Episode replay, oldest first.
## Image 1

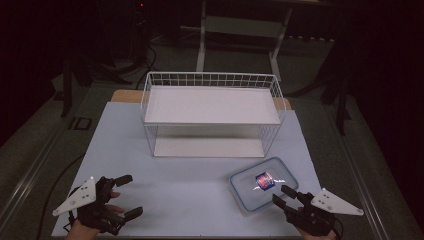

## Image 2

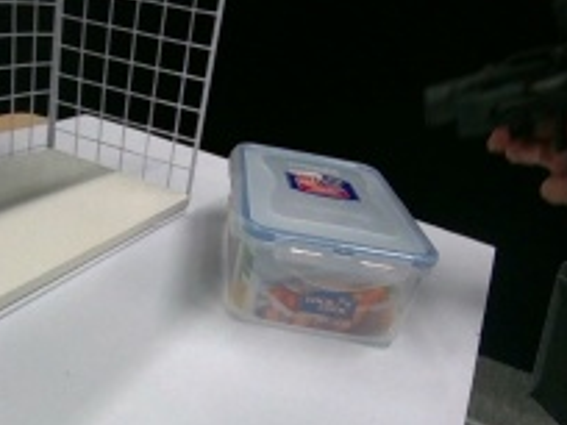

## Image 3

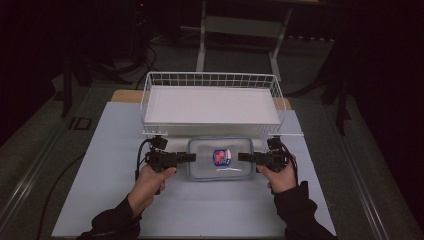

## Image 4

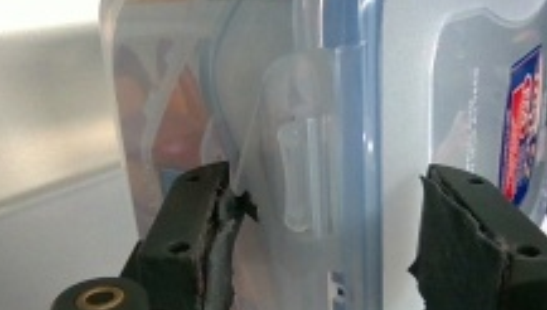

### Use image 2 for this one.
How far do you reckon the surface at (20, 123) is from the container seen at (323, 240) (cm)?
43.0cm

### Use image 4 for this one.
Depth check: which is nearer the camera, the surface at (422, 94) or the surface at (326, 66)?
the surface at (326, 66)

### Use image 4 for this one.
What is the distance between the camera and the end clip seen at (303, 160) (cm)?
9.1cm

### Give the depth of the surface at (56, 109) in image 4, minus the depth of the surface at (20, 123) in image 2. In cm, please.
-44.6cm

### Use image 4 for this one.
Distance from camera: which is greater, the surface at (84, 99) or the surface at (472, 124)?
the surface at (84, 99)

